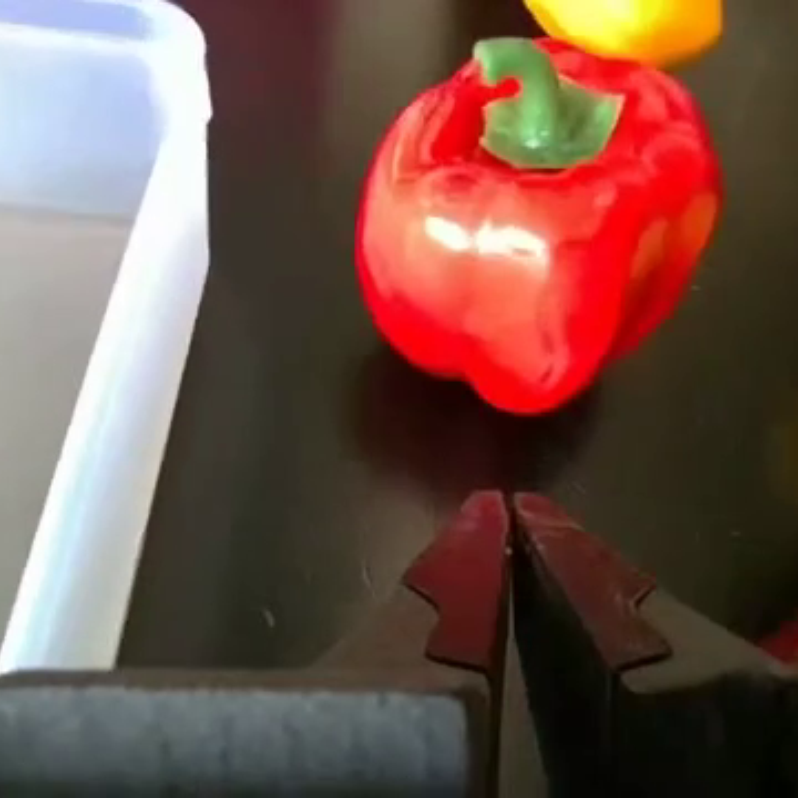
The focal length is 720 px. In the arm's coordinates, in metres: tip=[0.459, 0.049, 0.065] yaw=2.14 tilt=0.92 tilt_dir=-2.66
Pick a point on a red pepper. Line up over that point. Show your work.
Red pepper: at (533, 211)
Where the gripper would land: (460, 642)
Gap right in the picture ≈ 0.006 m
Gap up in the picture ≈ 0.061 m
Picture right, in the arm's axes = (cos(yaw), sin(yaw)) = (cos(2.14), sin(2.14)) = (-0.539, 0.842)
Picture up, in the arm's axes = (-sin(yaw), cos(yaw)) = (-0.842, -0.539)
Move = gap right × picture right + gap up × picture up = 0.006 × (-0.539, 0.842) + 0.061 × (-0.842, -0.539) = (-0.055, -0.028) m
New position = tip + move = (0.459, 0.049) + (-0.055, -0.028) = (0.404, 0.021) m
Length of the move = √((-0.055)² + (-0.028)²) = 0.062 m
Lined up already (within 0.02 m)? 0.062 ≥ 0.02, so no
